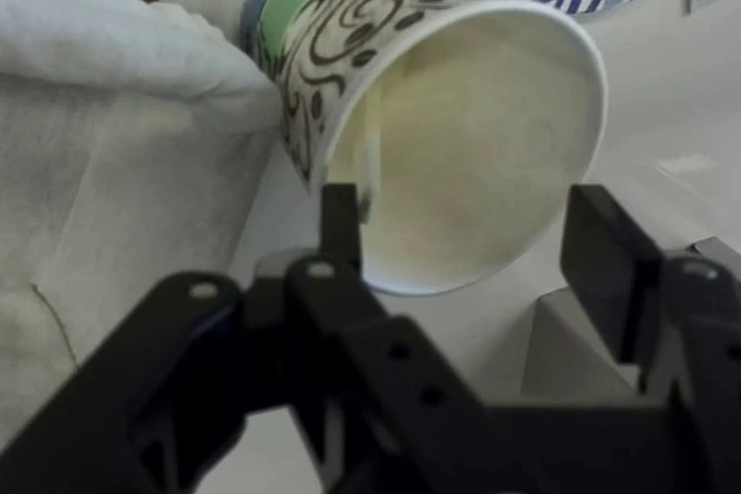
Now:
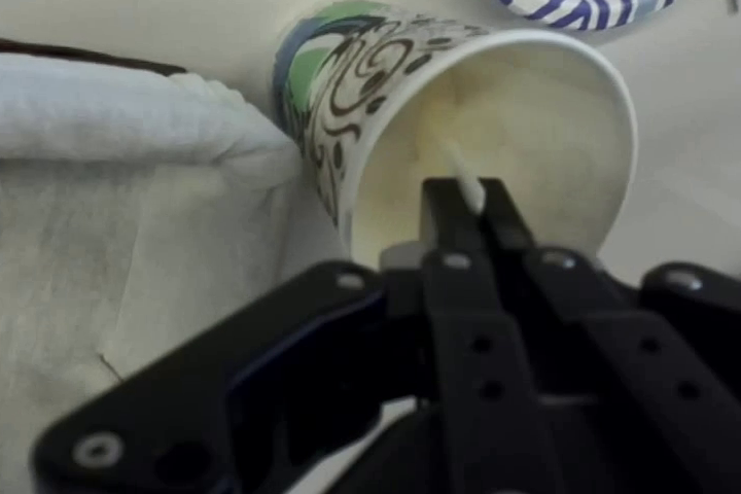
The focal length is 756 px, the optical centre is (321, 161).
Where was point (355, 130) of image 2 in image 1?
[339, 81]
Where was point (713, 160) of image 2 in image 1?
[644, 153]
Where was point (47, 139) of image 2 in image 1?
[26, 54]
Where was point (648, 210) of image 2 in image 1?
hidden
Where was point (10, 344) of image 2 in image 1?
out of view
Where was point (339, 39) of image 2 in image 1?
out of view
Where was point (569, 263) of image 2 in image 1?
on the gripper
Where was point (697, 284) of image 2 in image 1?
on the gripper
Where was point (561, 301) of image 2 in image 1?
on the gripper
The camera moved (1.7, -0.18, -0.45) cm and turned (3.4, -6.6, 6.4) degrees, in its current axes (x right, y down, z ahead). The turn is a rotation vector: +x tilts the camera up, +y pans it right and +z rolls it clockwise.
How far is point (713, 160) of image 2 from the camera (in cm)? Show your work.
In image 1: (644, 153)
Lens distortion: small
Corrected for the turn = (644, 153) rotated by (-3.4, 6.6, -6.4) degrees = (752, 156)
Disparity in x = 752 - 713 = 39 px
Pixels from centre = 752 - 321 = 431 px
Depth = (focal length * move right - pixels from centre * move ahead) / disparity = (756 * 1.7 - 431 * (-0.45)) / 39 = (1285.2 - (-193.95)) / 39 = 1479.15 / 39 = 37.9 cm
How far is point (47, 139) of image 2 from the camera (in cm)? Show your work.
In image 1: (26, 54)
Lens distortion: small
Corrected for the turn = (26, 54) rotated by (-3.4, 6.6, -6.4) degrees = (116, 130)
Disparity in x = 116 - 47 = 69 px
Pixels from centre = 116 - 321 = -205 px
Depth = (focal length * move right - pixels from centre * move ahead) / disparity = (756 * 1.7 - (-205) * (-0.45)) / 69 = (1285.2 - 92.25) / 69 = 1192.95 / 69 = 17.3 cm
